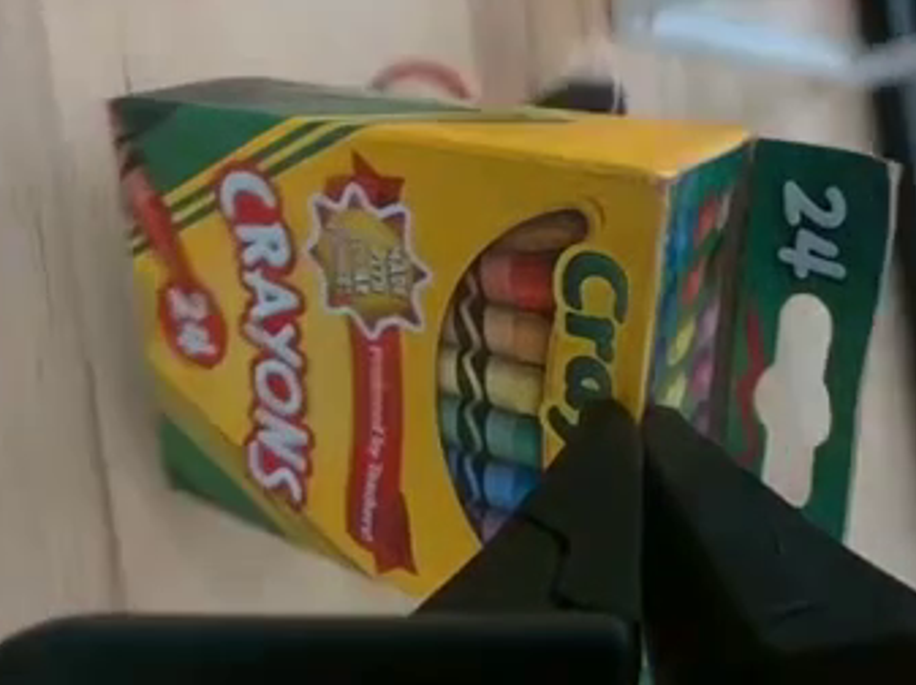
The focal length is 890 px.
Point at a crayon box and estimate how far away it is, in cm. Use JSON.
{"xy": [433, 270], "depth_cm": 11.3}
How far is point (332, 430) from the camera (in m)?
0.131
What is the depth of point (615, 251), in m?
0.099
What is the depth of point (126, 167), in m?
0.141
